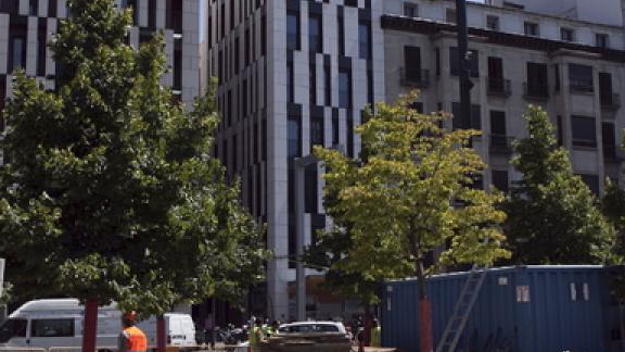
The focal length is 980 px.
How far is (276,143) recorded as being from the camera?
54460 mm

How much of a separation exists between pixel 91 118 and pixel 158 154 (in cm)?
123

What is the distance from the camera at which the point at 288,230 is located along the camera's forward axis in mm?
53288

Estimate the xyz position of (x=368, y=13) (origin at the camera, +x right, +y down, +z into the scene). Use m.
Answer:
(3.35, -9.75, 58.64)

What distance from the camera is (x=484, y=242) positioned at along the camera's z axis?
2423 centimetres

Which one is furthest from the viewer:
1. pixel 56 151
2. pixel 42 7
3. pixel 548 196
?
pixel 42 7

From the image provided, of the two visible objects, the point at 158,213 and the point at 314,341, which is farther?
the point at 314,341

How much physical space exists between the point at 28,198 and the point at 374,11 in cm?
4532

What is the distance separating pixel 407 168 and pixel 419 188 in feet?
1.70

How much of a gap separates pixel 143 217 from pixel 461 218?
9.75 metres

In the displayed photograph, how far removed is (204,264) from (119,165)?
13.9 feet

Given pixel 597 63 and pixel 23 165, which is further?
pixel 597 63

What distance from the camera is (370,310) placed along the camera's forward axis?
42692 mm

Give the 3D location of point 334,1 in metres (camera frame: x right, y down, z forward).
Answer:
(1.31, -10.32, 57.76)

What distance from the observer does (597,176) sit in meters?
60.7

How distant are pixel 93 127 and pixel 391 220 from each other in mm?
9108

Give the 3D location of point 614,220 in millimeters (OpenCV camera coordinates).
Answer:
(8161, 1167, 27071)

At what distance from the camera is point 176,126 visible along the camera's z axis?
18.2m

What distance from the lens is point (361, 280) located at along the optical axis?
1430 inches

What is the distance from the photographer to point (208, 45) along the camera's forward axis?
67869 mm

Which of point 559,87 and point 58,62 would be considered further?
point 559,87

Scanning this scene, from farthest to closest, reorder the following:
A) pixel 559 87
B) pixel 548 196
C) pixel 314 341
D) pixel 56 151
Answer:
pixel 559 87 > pixel 548 196 > pixel 314 341 > pixel 56 151

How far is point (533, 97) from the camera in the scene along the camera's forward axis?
200 feet
